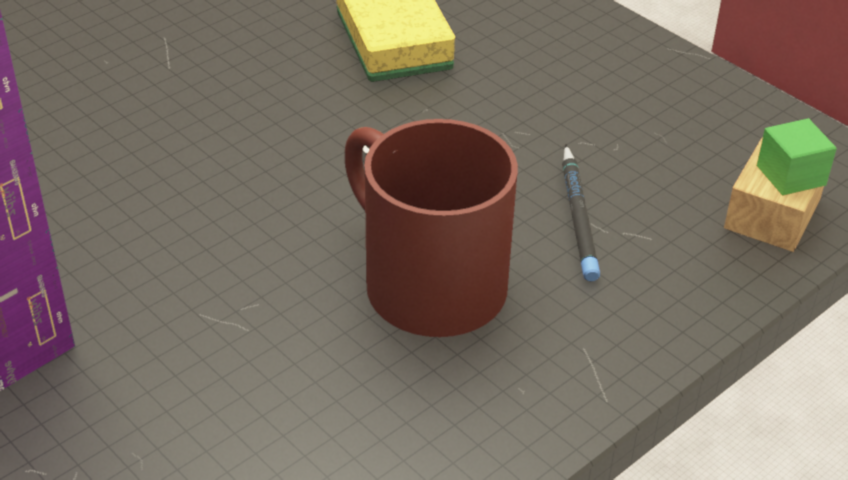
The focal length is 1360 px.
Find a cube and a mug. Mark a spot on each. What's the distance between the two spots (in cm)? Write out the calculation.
Cube: pixel (795, 157), depth ≈ 72.3 cm
Mug: pixel (428, 248), depth ≈ 65.9 cm
Gap across the image ≈ 20.2 cm
Depth gap = 72.3 - 65.9 = 6.4 cm
Total distance = sqrt(gap across the image^2 + depth gap^2) = sqrt(20.2^2 + 6.4^2) = 21.2 cm
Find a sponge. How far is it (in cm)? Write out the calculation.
Location: (398, 37)
Edge pixels: (350, 41), (454, 41)
Apparent size = 454 - 350 = 104 px
True size ≈ 7.1 cm
Distance = focal length * true size / apparent size = 1360 * 7.1 / 104 = 92.8 cm
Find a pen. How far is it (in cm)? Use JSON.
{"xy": [580, 217], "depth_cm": 75.8}
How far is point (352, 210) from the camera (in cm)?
77.3
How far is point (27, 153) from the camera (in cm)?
60.4
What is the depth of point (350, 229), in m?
0.76
